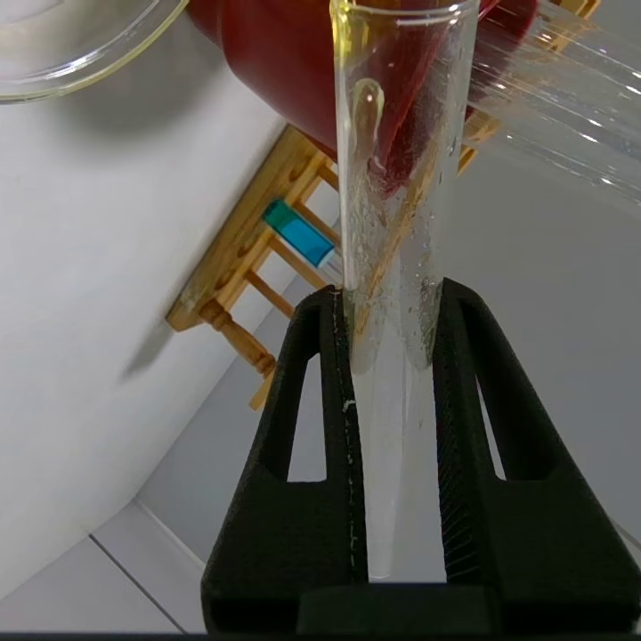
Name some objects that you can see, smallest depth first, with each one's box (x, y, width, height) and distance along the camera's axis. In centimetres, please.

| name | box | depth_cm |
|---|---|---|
| red cup | [186, 0, 352, 158] | 16.3 |
| wooden rack | [166, 0, 434, 410] | 33.3 |

